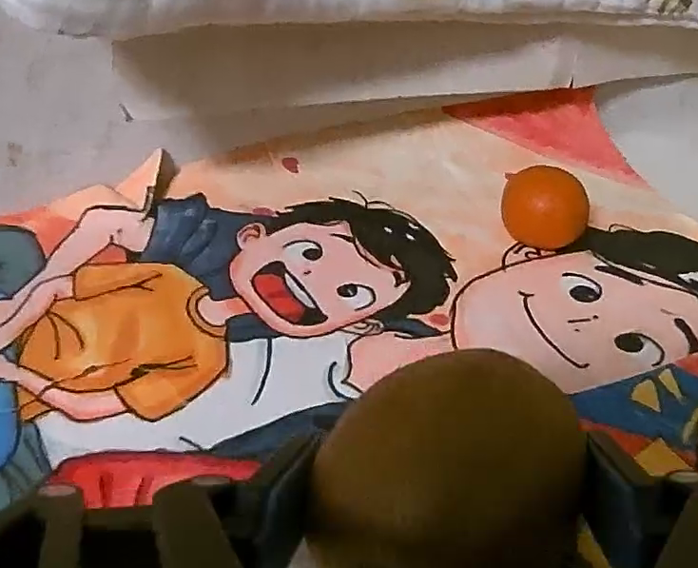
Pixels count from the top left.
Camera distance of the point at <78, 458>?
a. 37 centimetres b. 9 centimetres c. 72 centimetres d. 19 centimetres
d
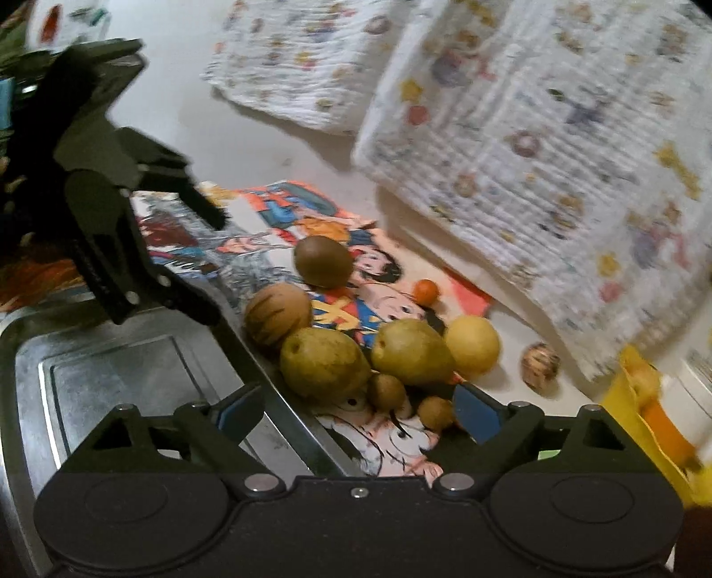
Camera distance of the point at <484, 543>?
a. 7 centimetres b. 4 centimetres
b
